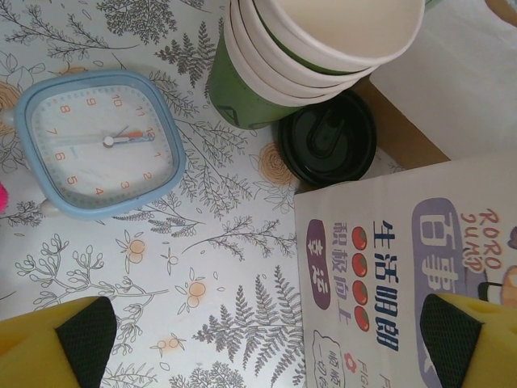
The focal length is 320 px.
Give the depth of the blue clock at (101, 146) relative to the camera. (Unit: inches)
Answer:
8
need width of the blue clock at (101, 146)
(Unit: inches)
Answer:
4
